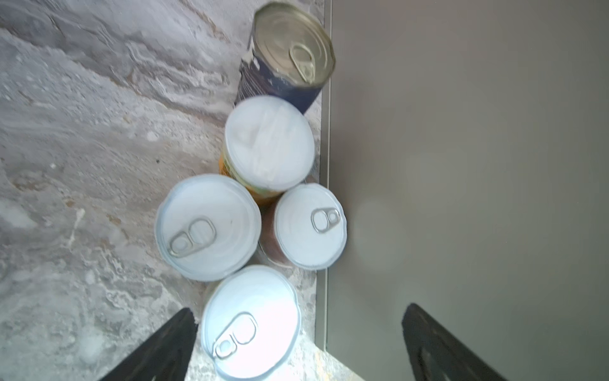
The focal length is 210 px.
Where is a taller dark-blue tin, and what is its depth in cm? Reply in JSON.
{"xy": [293, 43], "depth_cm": 17.6}
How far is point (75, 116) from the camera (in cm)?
19.4
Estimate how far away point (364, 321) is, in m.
0.189
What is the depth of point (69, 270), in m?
0.171
